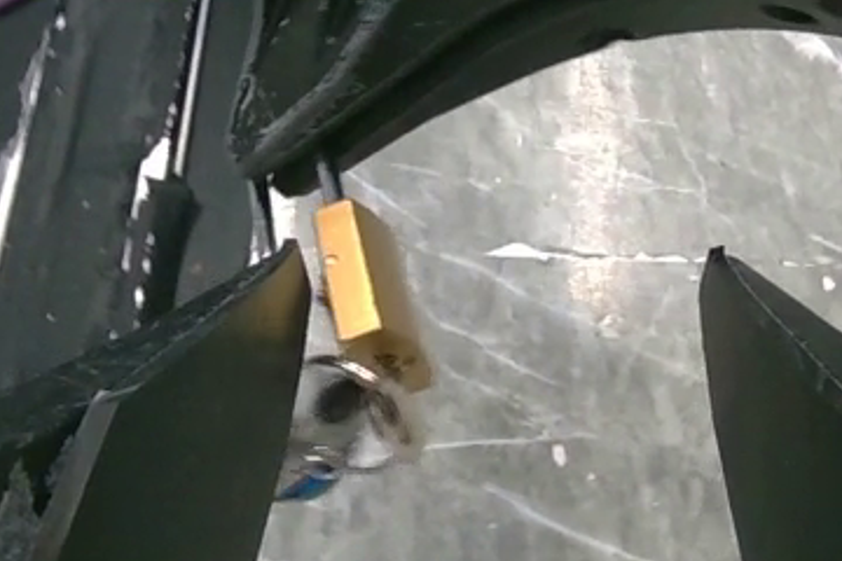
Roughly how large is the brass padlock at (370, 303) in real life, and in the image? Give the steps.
Actual span ≈ 3.0 cm
Opposite edges: (342, 202), (391, 377)
Apparent span = √((391 - 342)² + (377 - 202)²) = 182 px
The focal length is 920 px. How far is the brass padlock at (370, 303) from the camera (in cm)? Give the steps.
Depth = focal length · actual span / apparent span = 920 · 3.0 / 182 = 15.2 cm
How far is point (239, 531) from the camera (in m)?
0.117
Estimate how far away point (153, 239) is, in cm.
39.2
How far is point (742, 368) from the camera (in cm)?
11.8
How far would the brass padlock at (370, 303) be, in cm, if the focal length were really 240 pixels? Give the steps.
Depth = focal length · actual span / apparent span = 240 · 3.0 / 182 = 4.0 cm
